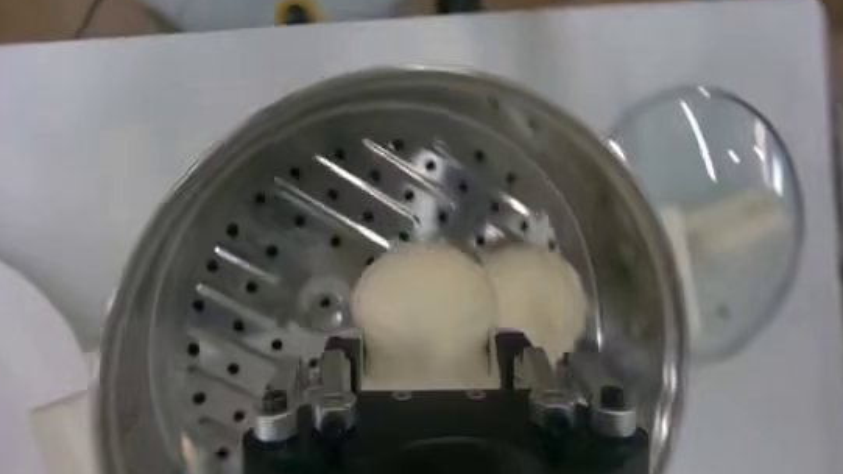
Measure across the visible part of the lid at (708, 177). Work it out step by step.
Actual span ≈ 27.5 cm
Edge pixels: (674, 90), (766, 322)
Apparent span = √((766 − 674)² + (322 − 90)²) = 250 px
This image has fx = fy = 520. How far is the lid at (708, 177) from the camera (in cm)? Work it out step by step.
Distance from the camera = focal length × actual span ÷ apparent span = 520 × 27.5 ÷ 250 = 57.2 cm
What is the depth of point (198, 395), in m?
0.29
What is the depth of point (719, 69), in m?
0.54
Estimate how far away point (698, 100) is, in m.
0.54
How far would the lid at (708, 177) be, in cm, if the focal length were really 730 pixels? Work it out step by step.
Distance from the camera = focal length × actual span ÷ apparent span = 730 × 27.5 ÷ 250 = 80.3 cm
